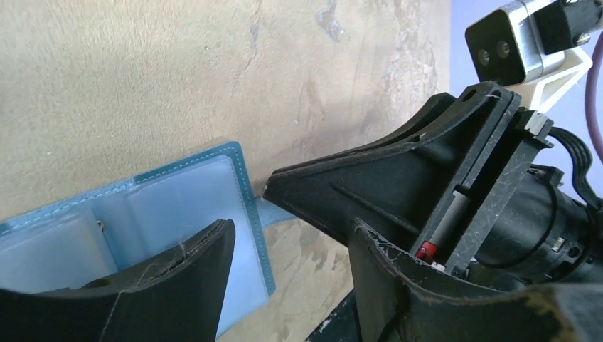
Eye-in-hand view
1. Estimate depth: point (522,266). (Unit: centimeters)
15.8 cm
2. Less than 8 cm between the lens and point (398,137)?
no
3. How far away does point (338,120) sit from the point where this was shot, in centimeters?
25.9 cm
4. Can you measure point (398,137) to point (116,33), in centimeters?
14.3 cm
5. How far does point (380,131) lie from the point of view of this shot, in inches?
12.8 in
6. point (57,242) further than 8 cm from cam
yes
